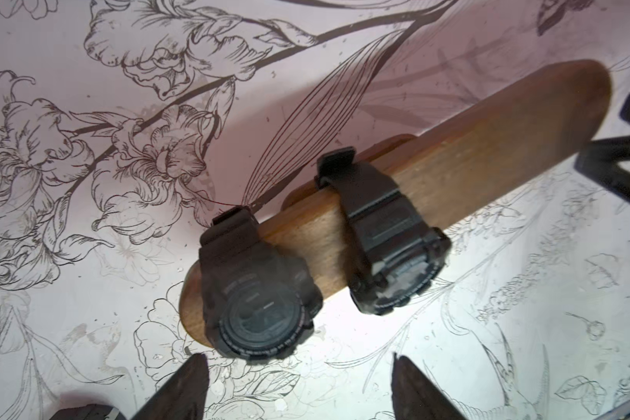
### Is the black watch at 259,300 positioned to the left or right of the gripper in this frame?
Left

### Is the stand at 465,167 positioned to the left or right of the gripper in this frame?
Right

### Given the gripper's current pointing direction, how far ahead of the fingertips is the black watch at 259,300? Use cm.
2cm

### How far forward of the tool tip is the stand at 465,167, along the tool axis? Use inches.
3in

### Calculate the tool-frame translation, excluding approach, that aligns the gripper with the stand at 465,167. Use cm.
Right: 8cm; up: 5cm

